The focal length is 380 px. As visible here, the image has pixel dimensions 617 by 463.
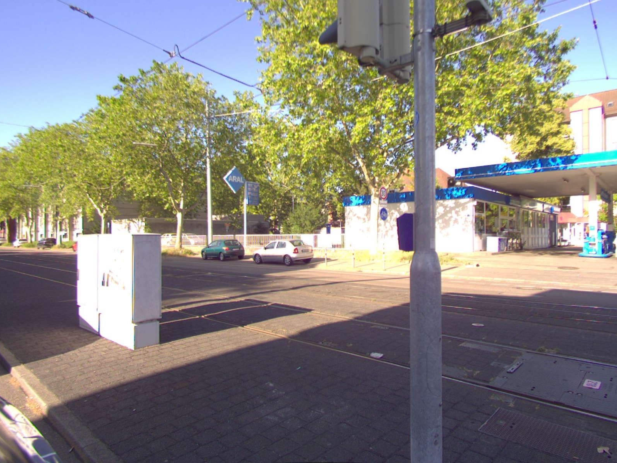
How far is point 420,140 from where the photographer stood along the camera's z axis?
6.28 ft

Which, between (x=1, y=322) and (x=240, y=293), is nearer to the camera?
(x=1, y=322)

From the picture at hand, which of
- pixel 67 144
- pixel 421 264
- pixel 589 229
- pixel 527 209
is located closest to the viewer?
pixel 421 264

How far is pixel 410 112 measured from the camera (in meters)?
1.84

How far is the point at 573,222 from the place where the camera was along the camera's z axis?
46.5 meters

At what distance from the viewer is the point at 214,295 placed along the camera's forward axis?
9.27 meters

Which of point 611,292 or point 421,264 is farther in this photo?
point 421,264

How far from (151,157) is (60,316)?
106 feet

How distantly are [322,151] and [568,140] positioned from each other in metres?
41.2

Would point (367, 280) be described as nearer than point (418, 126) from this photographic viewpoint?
No

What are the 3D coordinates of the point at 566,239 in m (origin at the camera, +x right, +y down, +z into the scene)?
(33.33, 1.02, 48.41)

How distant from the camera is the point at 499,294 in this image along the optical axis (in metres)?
9.07

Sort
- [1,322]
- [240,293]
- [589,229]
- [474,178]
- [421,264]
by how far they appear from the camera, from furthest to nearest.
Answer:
[589,229] > [474,178] > [421,264] > [240,293] > [1,322]

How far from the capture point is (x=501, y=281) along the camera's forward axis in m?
12.9

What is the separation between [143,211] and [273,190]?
26.1 meters

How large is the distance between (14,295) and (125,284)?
7302mm

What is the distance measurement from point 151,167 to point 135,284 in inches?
1292

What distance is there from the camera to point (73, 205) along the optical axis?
46.0m

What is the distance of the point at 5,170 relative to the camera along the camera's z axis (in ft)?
212

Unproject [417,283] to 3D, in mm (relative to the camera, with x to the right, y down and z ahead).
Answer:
(3439, 1573, 11965)

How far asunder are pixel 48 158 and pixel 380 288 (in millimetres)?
43187

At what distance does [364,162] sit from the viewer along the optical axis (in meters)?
21.1

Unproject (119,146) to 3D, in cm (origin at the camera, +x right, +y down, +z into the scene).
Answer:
(-1473, -646, 3060)
